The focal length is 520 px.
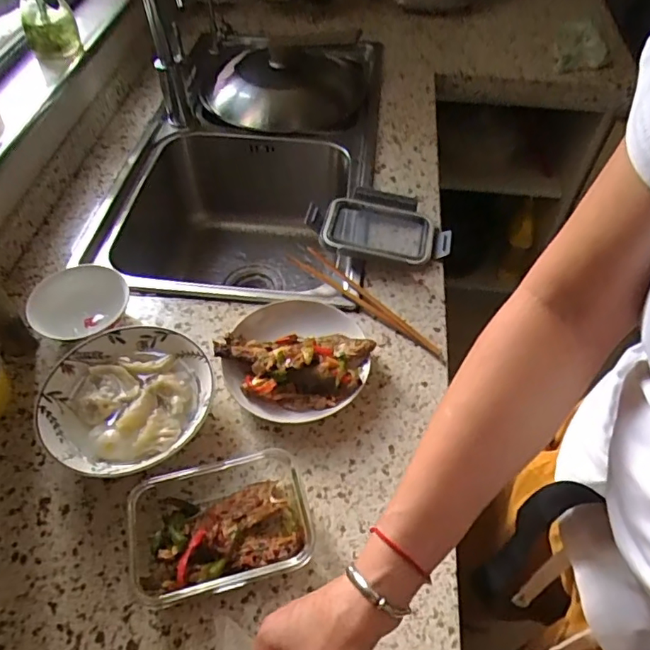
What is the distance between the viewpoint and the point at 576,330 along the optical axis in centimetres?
32.7

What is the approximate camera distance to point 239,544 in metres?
0.477

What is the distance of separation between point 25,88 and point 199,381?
0.609 m

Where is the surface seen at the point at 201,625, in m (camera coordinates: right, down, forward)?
(-0.107, 0.261, 0.455)

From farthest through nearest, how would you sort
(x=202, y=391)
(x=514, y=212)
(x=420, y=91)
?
(x=514, y=212) → (x=420, y=91) → (x=202, y=391)

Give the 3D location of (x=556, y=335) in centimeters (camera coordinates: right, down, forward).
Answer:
(14.5, 0.7, 33.0)

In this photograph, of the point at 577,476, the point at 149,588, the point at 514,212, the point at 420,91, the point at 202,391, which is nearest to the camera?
the point at 577,476

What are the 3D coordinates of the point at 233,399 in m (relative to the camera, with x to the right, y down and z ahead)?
(-0.103, 0.084, 0.587)

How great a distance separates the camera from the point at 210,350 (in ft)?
2.080

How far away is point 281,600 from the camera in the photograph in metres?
0.471

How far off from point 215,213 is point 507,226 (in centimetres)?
87.6

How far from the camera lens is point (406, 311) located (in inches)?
26.45

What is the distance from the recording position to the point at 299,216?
1042 mm

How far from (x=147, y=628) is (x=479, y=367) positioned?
0.364 m

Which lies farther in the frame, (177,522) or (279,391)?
(279,391)

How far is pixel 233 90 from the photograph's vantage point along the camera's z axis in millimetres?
975

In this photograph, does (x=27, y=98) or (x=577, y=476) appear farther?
(x=27, y=98)

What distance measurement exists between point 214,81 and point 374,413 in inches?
29.22

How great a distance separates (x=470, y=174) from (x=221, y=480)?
1.122 meters

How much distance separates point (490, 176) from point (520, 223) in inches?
7.36

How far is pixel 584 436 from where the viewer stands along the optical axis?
0.409 metres

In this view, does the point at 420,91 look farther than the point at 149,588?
Yes

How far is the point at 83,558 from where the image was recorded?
488 mm
